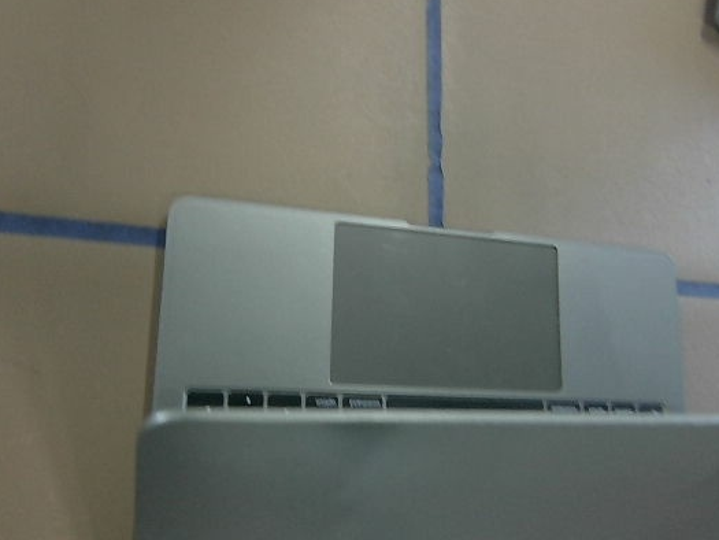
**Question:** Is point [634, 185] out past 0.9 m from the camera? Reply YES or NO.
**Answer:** NO

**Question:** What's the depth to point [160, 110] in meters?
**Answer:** 0.334 m

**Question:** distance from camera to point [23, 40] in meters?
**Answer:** 0.321 m

